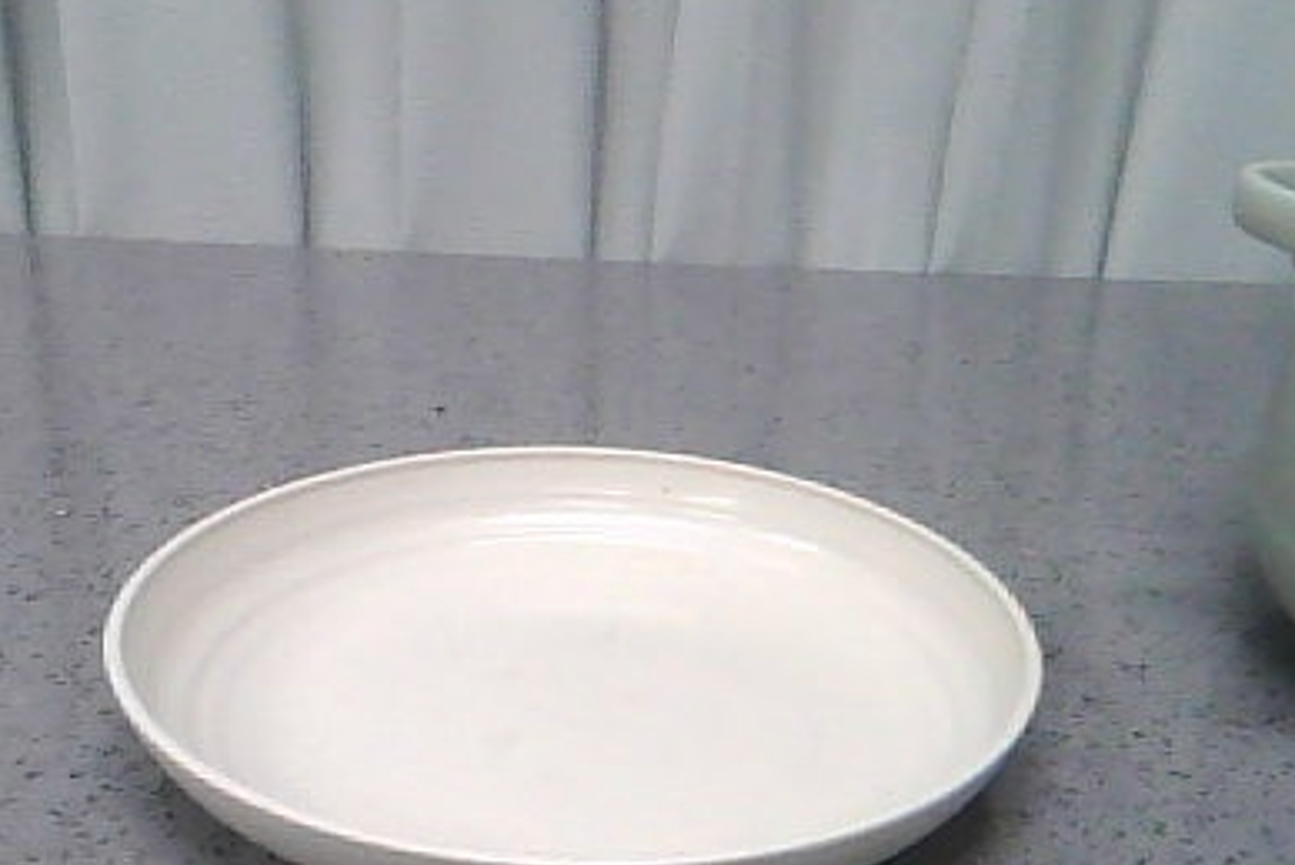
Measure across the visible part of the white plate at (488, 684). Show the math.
Real size ≈ 18.3 cm
Edges: (111, 684), (1039, 684)
Size in pixels = 1039 - 111 = 928 px
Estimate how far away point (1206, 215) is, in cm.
77.9
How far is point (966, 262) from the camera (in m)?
0.777
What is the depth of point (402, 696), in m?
0.363
